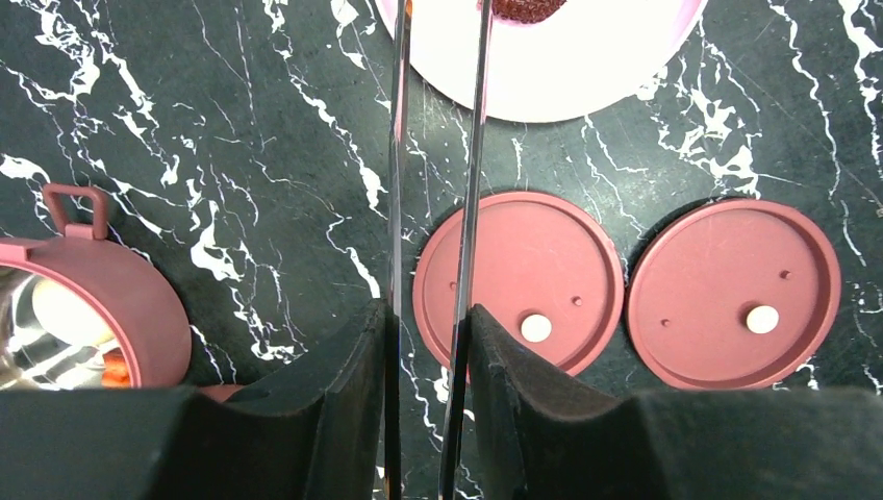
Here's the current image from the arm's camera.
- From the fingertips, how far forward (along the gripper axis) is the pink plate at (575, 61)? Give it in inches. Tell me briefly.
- 7.5in forward.
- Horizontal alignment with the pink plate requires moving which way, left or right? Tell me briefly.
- right
